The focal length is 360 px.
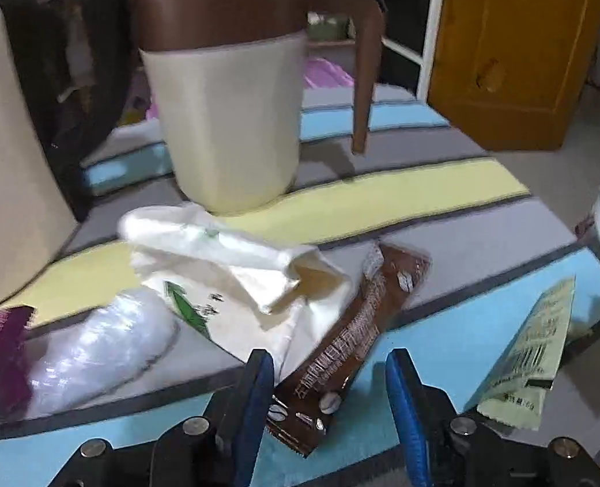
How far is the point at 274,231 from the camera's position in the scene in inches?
7.36

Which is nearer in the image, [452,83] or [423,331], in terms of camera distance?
[423,331]

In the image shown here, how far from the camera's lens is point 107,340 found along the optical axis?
11.7cm

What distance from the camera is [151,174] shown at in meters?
0.233

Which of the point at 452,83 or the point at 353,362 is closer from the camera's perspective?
the point at 353,362

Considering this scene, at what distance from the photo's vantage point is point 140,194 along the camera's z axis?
21.7 centimetres

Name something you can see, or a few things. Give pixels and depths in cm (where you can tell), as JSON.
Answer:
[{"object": "brown coffee sachet", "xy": [348, 353], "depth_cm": 12.5}, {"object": "white crumpled bag", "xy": [232, 267], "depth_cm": 12.0}, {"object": "green sachet", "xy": [533, 359], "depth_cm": 10.5}, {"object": "cream-and-brown jug", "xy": [226, 106], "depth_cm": 14.8}, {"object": "yellow door", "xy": [521, 8], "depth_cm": 81.3}, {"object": "clear plastic wrap", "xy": [100, 353]}]

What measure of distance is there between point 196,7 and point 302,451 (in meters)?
0.170

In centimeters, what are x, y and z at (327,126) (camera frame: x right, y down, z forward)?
(2.0, -9.3, 26.8)

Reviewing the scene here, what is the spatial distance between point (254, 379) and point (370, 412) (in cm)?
4.8

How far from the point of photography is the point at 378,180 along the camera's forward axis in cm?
21.8

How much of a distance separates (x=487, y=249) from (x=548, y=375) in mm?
94

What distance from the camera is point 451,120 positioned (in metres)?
1.106

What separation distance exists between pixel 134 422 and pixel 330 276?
0.316ft

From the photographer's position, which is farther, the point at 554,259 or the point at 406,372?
the point at 554,259

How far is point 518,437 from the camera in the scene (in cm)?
10.3

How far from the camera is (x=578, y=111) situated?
183.3 centimetres

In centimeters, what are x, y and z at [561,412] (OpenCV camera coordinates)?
(10.9, 7.1, 10.6)
